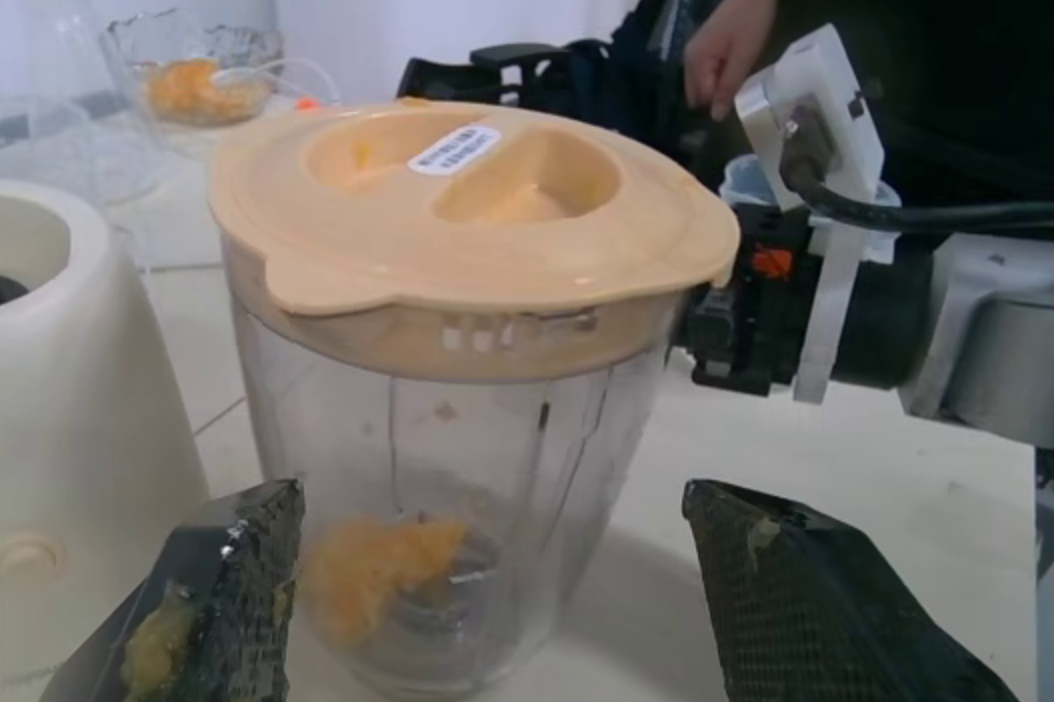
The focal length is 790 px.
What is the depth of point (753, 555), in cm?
8.2
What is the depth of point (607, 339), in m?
0.170
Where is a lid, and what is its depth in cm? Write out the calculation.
Pixel: (451, 207)
Opposite edges: (213, 210), (721, 201)
Size in the image = √((721 - 213)² + (210 - 201)²) = 508 px
Physical size ≈ 12.3 cm
Distance = focal length · physical size / size in the image = 790 · 12.3 / 508 = 19.1 cm
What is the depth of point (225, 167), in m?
0.199
